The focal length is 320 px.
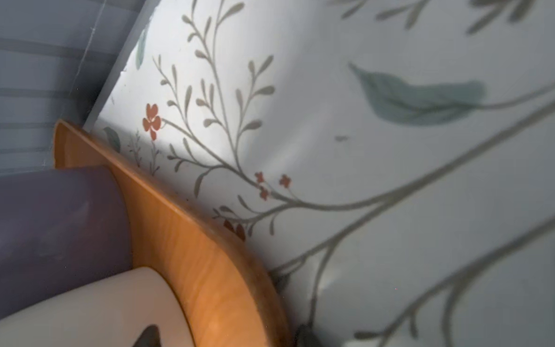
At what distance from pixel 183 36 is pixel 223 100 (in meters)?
0.04

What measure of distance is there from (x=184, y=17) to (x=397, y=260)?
0.372ft

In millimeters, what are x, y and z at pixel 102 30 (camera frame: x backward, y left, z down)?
(-196, 120, -92)

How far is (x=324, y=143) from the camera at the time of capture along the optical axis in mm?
87

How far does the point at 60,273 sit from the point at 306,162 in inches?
5.29

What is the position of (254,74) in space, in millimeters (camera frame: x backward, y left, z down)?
(-101, 8, -30)

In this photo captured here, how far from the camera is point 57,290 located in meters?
0.14

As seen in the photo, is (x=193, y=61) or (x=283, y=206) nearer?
(x=283, y=206)

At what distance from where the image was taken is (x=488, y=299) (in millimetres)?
67

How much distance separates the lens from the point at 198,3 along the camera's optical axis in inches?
4.63

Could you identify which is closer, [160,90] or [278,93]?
[278,93]

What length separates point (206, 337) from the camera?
12.1 cm

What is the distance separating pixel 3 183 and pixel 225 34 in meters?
0.14

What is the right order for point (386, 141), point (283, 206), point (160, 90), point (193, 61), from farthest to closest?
point (160, 90) > point (193, 61) > point (283, 206) > point (386, 141)

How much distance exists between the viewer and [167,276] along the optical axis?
0.14 m

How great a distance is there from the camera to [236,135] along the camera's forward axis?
0.11 m

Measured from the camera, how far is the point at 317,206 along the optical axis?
0.298 feet

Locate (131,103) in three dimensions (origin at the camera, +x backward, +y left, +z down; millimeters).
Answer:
(-166, 83, -37)

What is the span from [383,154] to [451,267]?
2.5 cm

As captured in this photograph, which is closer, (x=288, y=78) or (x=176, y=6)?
(x=288, y=78)

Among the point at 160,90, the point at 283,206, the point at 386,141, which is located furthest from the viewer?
the point at 160,90

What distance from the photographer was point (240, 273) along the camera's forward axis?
96 mm

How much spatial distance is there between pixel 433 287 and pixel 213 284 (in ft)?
0.23
